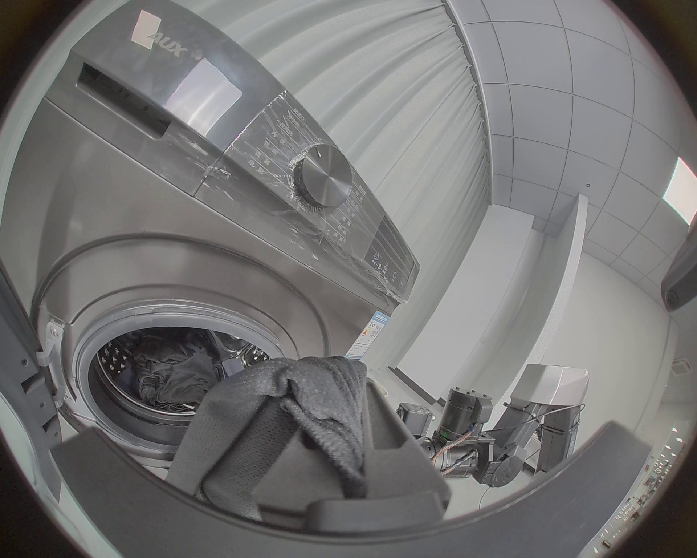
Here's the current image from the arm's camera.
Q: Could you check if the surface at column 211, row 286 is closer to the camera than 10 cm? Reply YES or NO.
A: NO
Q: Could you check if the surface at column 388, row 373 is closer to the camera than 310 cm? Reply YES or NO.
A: YES
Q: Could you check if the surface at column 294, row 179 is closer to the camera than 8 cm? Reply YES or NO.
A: NO
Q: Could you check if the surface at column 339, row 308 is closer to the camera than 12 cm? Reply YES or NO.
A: NO
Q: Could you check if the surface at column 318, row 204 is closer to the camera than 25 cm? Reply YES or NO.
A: YES
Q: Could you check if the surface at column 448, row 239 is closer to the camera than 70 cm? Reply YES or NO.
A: NO
